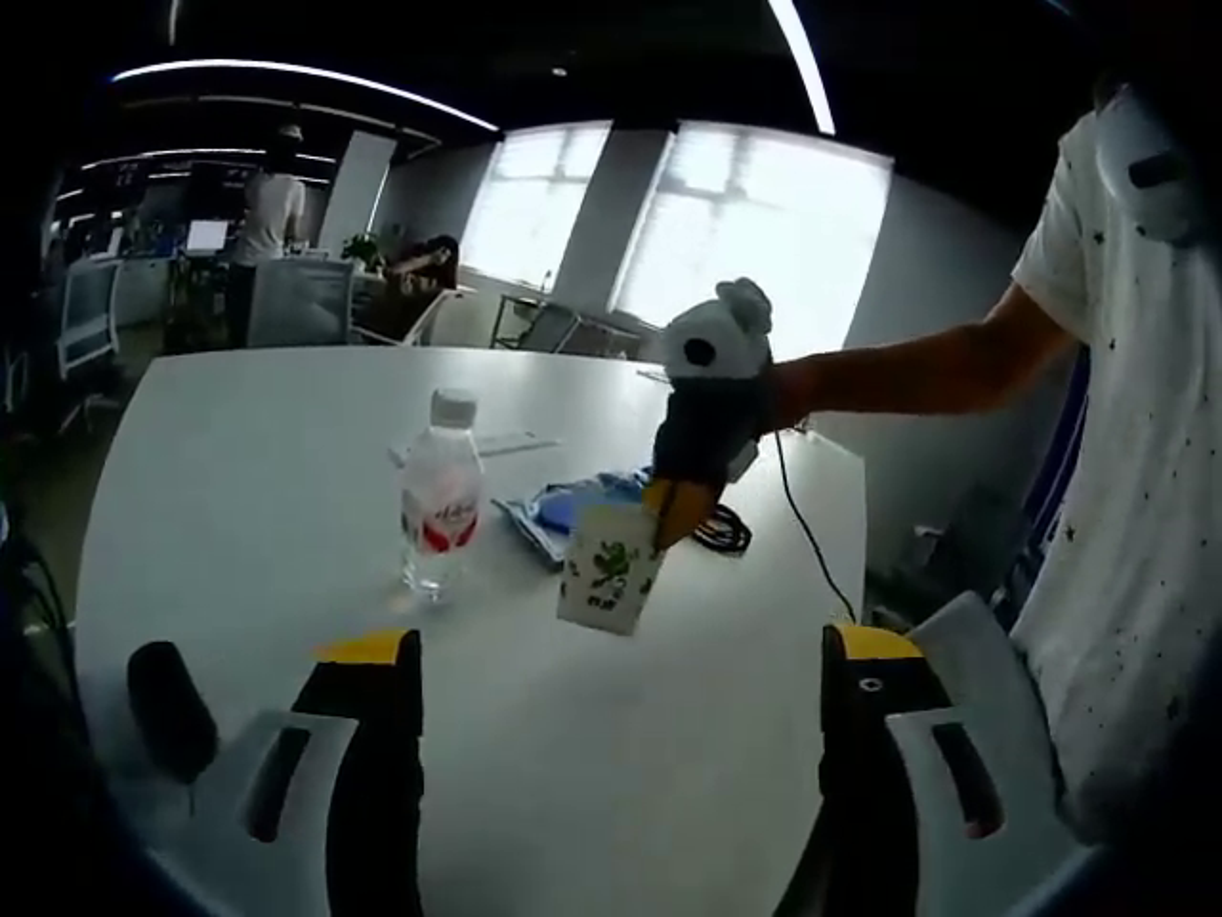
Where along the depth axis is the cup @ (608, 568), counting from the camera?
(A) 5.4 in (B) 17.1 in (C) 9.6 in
C
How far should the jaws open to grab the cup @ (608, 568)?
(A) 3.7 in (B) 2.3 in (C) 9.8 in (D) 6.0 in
B
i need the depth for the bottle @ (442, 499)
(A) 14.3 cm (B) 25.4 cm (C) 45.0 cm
B
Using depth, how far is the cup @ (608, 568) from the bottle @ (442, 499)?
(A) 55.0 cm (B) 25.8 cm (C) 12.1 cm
C
